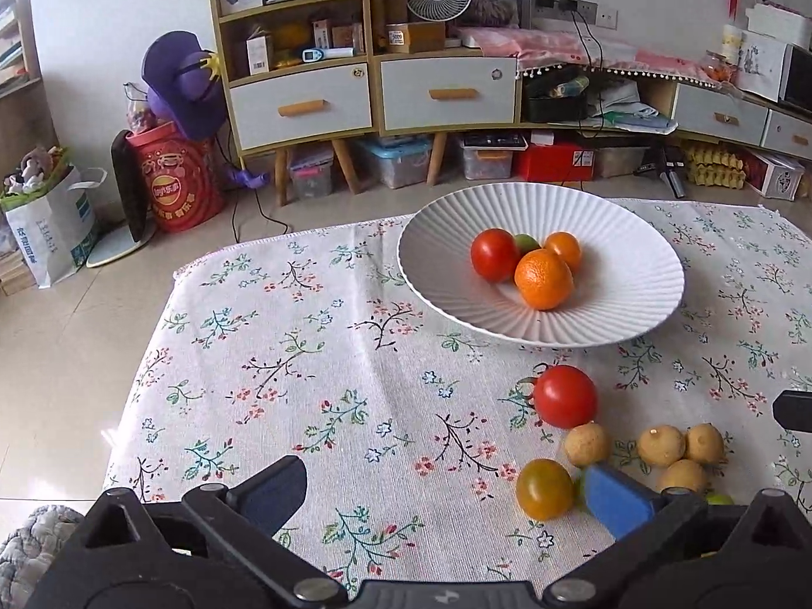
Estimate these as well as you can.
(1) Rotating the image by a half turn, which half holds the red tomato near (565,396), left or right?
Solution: Left
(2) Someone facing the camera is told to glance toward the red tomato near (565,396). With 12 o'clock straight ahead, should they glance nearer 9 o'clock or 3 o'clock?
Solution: 9 o'clock
